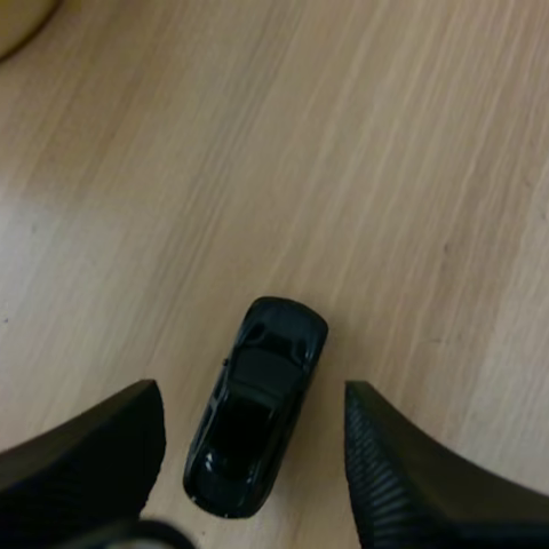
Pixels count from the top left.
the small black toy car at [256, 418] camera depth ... 13.6 cm
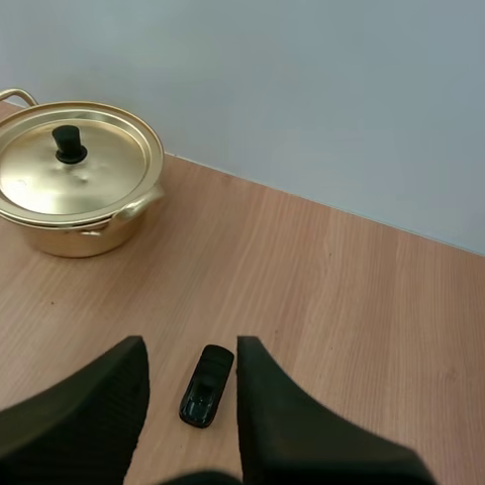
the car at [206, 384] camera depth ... 30.7 cm
